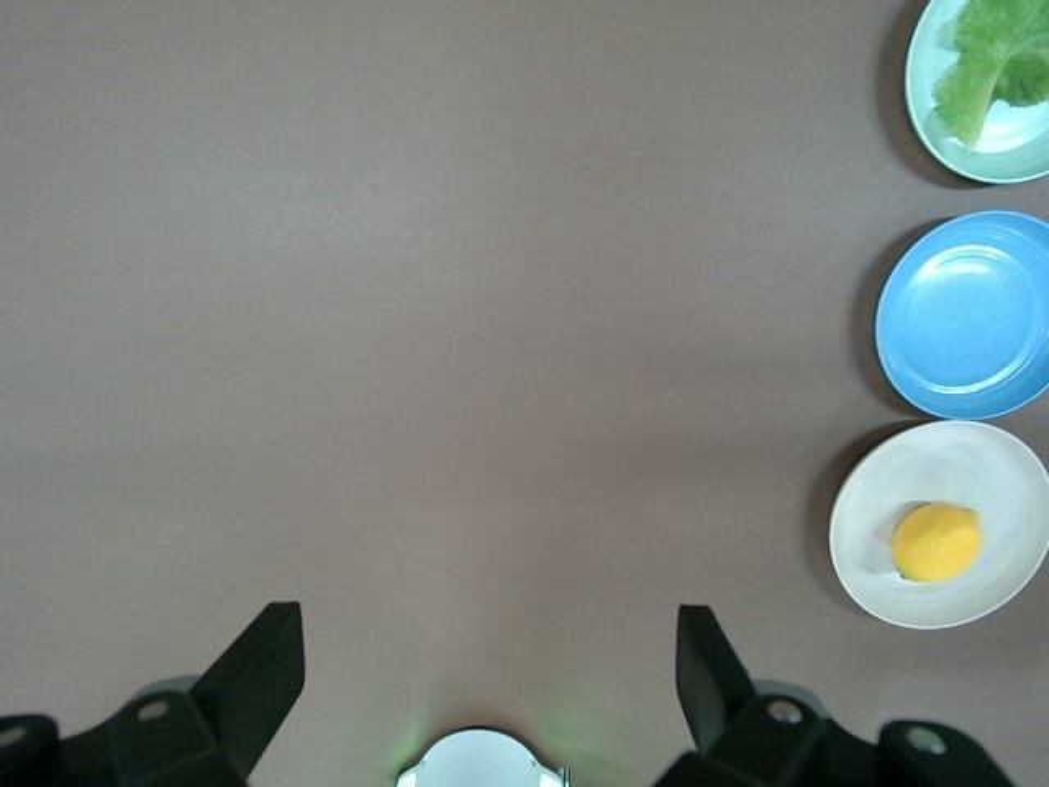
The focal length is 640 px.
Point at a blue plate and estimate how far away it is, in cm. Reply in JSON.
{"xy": [962, 310], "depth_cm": 60.7}
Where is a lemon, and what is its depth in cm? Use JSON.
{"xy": [938, 540], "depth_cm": 60.9}
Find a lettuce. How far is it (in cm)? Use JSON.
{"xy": [1003, 33], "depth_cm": 55.3}
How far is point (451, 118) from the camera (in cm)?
58.5
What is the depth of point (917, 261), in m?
0.594
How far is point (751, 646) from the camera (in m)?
0.694
